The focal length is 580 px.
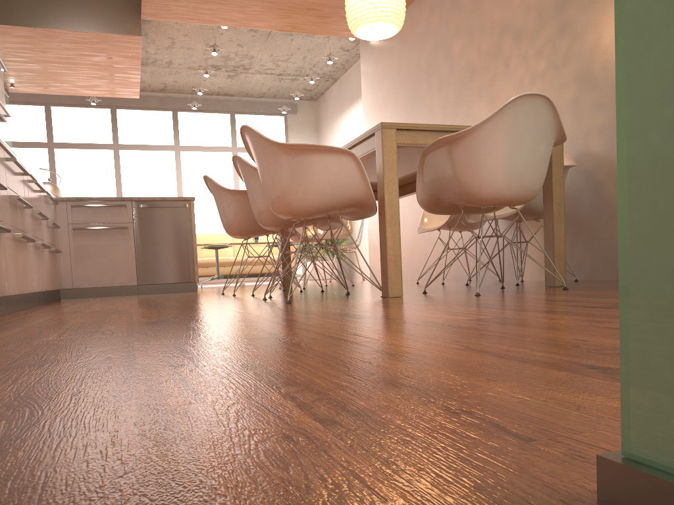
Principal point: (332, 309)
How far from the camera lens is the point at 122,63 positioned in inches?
261

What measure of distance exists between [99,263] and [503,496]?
5385mm

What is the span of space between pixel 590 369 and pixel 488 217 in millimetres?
3090

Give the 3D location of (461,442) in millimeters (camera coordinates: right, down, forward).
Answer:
(101, 105, 456)

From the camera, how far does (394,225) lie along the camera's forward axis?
107 inches

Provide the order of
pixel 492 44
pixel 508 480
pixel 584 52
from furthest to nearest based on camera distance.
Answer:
pixel 492 44
pixel 584 52
pixel 508 480

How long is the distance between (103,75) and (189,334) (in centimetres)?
673

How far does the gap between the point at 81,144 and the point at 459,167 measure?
8873 mm

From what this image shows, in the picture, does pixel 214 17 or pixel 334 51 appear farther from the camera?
pixel 334 51

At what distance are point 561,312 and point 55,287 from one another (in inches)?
169

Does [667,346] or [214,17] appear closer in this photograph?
[667,346]

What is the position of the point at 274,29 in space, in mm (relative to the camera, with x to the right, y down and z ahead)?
(-637, -3046, 6336)

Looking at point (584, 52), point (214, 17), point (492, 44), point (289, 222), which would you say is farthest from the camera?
point (214, 17)

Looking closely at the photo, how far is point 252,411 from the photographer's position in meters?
0.59

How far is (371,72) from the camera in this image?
690 centimetres

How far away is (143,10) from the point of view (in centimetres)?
573

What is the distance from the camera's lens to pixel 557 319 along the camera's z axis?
4.45 ft

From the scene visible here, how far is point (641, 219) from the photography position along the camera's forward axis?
0.30 metres

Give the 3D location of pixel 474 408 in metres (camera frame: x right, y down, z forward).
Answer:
(0.14, 0.10, 0.56)

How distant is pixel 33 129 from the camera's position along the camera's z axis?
9.56m

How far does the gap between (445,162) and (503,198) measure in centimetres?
31

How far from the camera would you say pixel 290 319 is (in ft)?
5.65

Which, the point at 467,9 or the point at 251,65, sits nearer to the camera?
the point at 467,9
